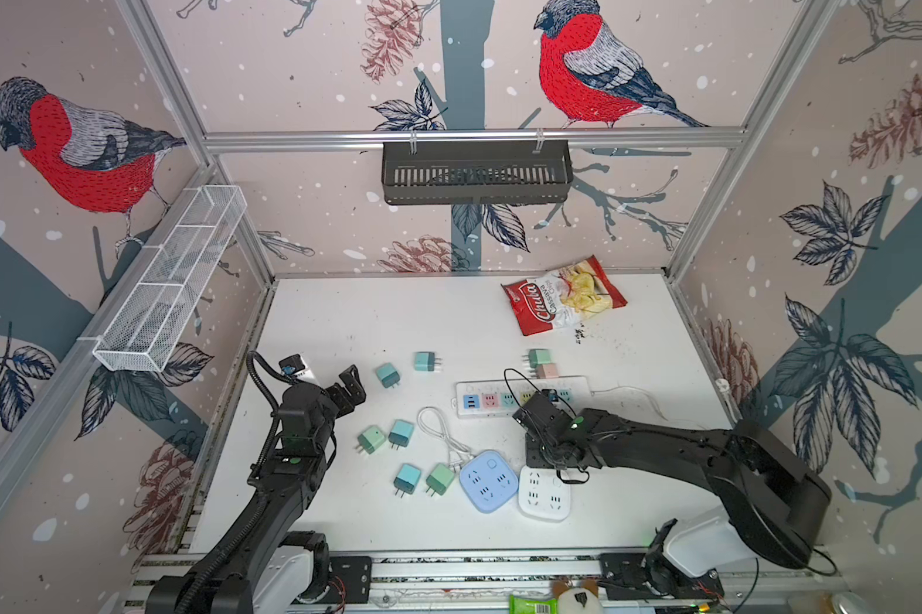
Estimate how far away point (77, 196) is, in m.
0.662
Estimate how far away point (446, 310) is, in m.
1.152
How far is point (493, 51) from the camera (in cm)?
84.3
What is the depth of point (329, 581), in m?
0.734
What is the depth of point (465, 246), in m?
1.212
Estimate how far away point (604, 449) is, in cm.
59.5
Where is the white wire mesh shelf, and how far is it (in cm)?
(140, 337), 71.0 cm
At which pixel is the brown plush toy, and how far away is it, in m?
(580, 609), 0.692 m
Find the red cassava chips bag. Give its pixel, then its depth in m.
(554, 299), 1.122 m
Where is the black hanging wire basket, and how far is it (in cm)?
(414, 173), 95.6 cm
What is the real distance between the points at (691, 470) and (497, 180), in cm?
78.8
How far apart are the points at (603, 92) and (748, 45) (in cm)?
26.7
